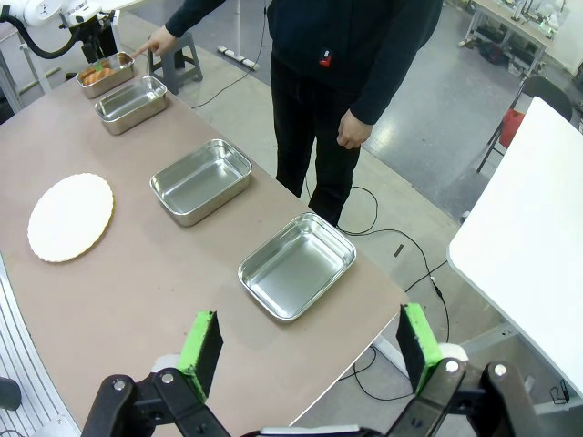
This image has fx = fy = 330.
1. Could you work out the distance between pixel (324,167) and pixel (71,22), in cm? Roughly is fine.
96 cm
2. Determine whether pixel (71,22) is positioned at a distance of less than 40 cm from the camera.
No
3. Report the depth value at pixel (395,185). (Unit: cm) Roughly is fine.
189 cm
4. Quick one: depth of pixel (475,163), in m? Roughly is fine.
2.08 m
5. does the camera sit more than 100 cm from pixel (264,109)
Yes
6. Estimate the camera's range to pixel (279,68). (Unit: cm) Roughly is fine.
92 cm
